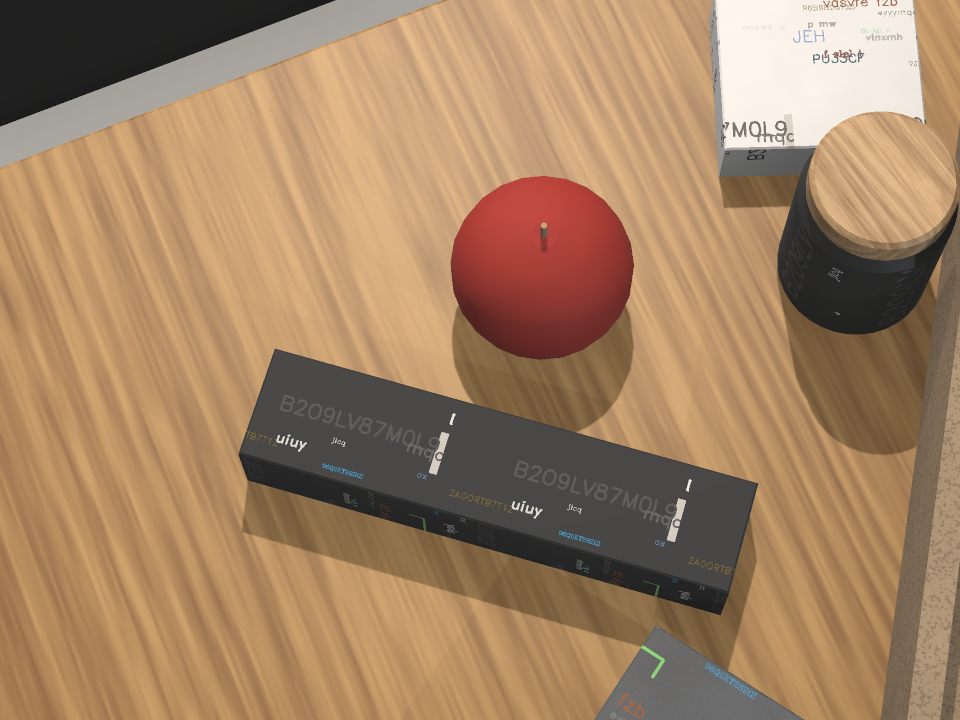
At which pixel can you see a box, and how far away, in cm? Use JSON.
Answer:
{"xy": [498, 481], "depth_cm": 91.5}

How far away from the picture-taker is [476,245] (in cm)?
92.5

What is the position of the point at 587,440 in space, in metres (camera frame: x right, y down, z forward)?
(0.043, 0.032, 0.920)

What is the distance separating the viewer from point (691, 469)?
0.916 m

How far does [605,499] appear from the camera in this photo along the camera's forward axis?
91.2 centimetres

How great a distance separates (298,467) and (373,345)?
80mm

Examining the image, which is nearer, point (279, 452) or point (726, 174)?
point (279, 452)

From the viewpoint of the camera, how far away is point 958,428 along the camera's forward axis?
34.71 inches

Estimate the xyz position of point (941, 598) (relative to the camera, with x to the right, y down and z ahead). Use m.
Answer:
(0.171, 0.088, 0.860)

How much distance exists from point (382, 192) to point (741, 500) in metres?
0.211

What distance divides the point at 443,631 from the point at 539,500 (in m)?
0.069

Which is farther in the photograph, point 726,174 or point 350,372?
point 726,174

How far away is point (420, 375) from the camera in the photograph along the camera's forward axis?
3.182 feet

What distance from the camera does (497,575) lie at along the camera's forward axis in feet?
3.087

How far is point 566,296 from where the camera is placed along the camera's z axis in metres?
0.915

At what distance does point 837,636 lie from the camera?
932 millimetres

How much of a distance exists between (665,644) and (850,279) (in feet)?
0.529
